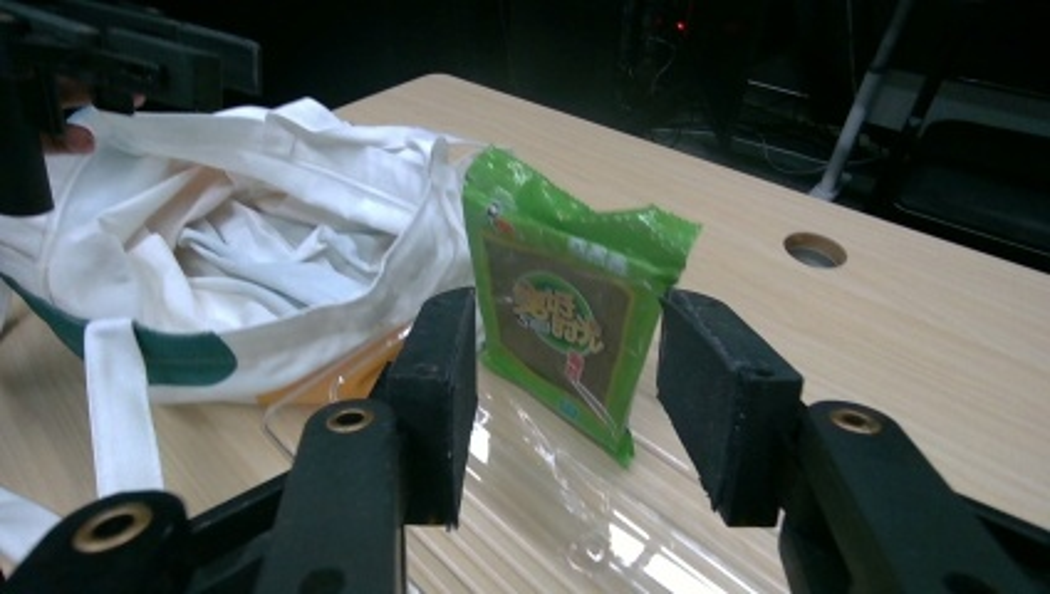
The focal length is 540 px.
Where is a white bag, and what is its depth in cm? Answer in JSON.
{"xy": [248, 238], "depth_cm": 43.4}
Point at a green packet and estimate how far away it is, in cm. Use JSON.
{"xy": [578, 266], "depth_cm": 23.4}
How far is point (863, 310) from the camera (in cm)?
39.5
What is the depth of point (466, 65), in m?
1.638
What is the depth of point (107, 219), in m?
0.375
